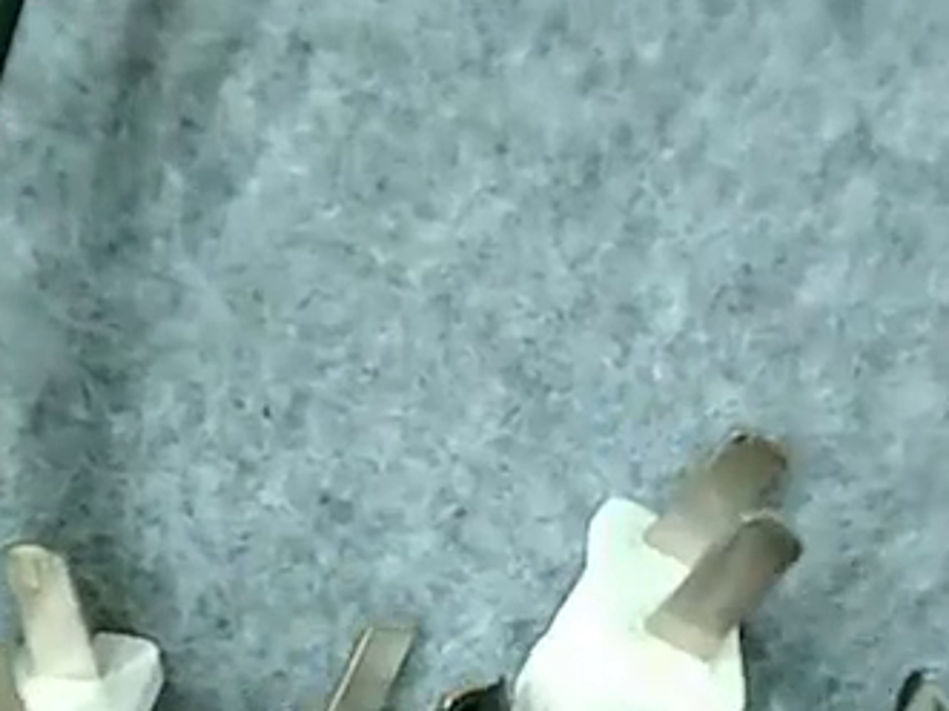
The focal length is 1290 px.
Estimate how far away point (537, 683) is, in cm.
12.4
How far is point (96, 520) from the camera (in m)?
0.123
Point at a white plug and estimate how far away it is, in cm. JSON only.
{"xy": [626, 663], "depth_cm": 11.7}
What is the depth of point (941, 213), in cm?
11.2
